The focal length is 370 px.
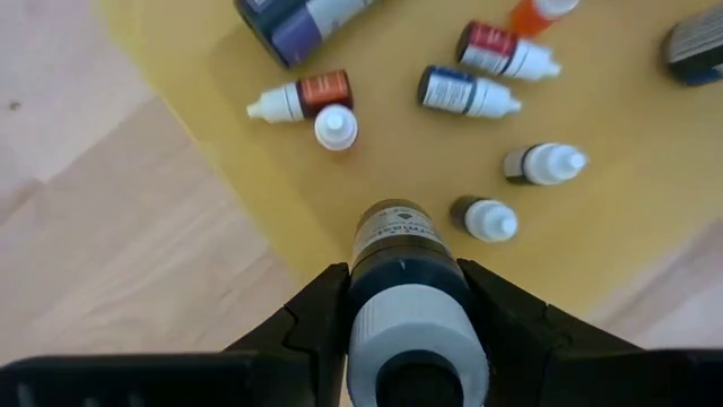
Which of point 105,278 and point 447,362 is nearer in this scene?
point 447,362

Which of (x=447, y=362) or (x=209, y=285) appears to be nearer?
(x=447, y=362)

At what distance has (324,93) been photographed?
0.540 feet

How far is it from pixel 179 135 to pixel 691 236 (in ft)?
0.916

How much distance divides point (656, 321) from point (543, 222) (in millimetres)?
86

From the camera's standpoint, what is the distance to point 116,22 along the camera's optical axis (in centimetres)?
17.8

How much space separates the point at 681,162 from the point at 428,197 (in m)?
0.142

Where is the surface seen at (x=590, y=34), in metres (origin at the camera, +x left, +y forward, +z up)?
(-0.120, 0.192, 0.092)

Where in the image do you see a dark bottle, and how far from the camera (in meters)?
(403, 254), 0.087 meters

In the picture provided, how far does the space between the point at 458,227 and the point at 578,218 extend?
68 millimetres

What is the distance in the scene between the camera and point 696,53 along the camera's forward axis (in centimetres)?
17.6

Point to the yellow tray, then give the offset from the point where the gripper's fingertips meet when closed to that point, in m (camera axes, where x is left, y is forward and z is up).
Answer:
(633, 215), offset (-0.136, 0.088, 0.015)

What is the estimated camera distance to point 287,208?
18.6 cm

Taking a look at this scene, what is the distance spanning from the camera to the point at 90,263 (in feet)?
0.595

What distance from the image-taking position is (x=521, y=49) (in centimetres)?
16.8

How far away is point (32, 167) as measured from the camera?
0.178 metres

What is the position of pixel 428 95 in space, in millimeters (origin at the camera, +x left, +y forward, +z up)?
(-30, 169, 52)

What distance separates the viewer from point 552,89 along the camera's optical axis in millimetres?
192

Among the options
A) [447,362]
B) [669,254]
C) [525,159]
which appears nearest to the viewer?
[447,362]
